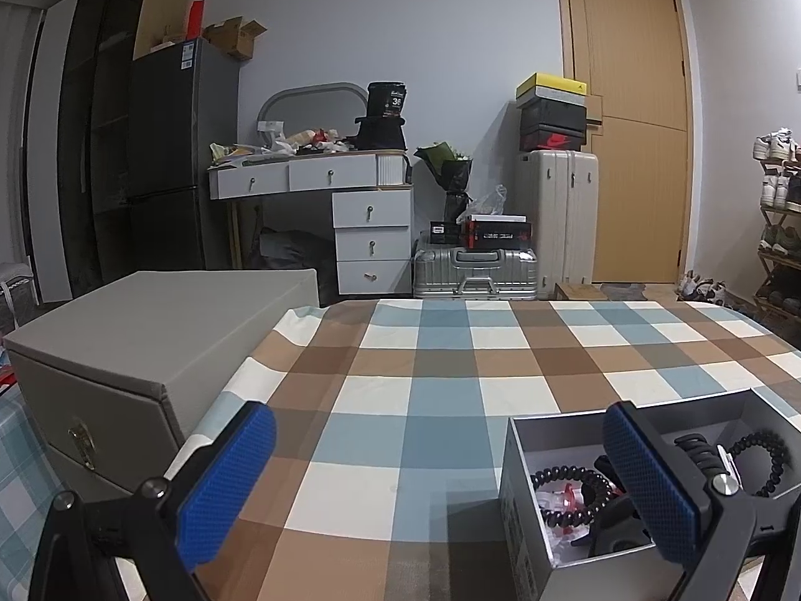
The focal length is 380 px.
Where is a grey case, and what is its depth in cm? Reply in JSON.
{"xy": [446, 273], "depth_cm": 142.9}
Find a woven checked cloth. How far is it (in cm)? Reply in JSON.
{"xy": [363, 557], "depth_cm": 16.8}
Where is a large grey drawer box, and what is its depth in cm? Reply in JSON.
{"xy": [128, 365], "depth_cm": 25.6}
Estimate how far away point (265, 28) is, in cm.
166.9
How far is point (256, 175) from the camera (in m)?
1.52
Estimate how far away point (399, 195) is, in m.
1.58
